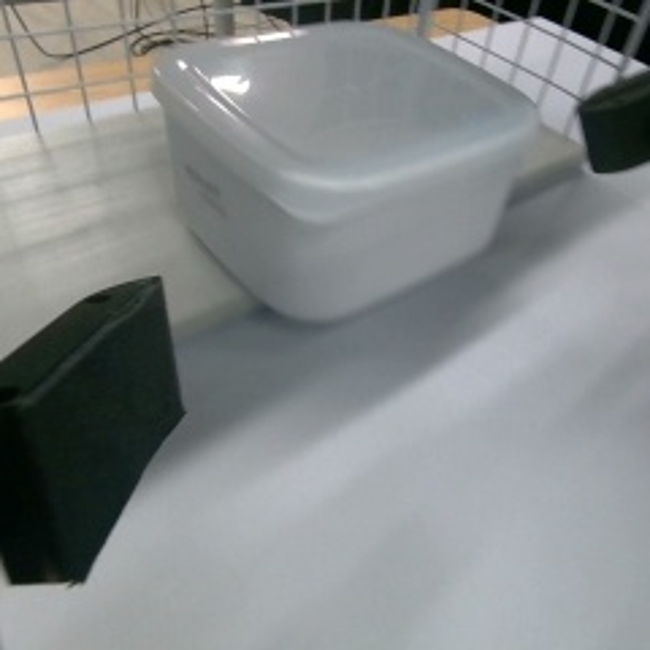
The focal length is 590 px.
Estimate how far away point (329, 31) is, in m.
0.253
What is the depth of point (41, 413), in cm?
6.7
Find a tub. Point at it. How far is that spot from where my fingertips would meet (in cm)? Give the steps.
Where the fingertips would meet: pixel (431, 335), depth ~ 11.2 cm
Tub: pixel (348, 150), depth ~ 18.7 cm
Ahead = object depth - fingertip depth = 18.7 - 11.2 = 7.5 cm
Right of the fingertips ~ -2.0 cm
Down from the fingertips ~ -5.8 cm
Straight-line distance = sqrt(ahead**2 + right**2 + down**2) = sqrt(7.5**2 + (-2.0)**2 + (-5.8)**2) = 9.7 cm
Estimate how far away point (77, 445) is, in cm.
7.3
